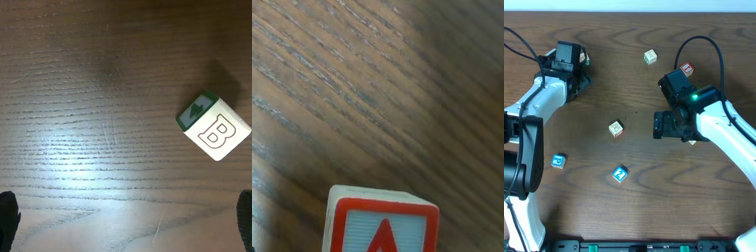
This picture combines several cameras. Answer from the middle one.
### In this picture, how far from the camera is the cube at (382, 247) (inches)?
3.4in

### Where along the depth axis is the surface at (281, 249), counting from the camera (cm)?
11.1cm

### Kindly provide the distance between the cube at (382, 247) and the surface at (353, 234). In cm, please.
0.8cm

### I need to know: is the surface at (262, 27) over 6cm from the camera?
Yes

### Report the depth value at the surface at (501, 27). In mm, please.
134mm

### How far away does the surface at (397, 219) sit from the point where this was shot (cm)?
8.6cm

